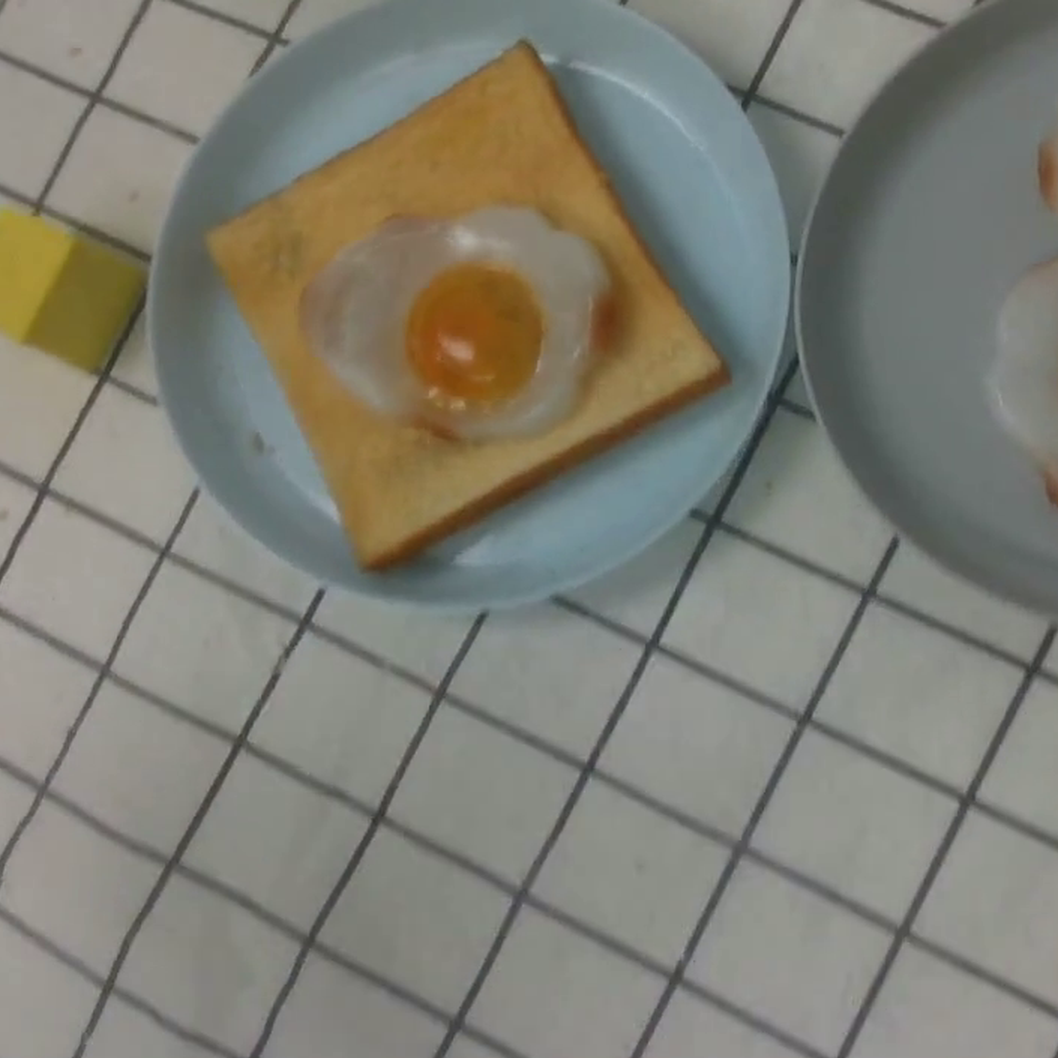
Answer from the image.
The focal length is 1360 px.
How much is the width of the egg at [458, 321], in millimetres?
~83 mm
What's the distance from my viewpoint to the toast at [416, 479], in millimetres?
~379 mm
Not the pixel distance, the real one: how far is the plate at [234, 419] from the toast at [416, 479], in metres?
~0.070 m
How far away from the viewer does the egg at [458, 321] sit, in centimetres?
~37.2 cm
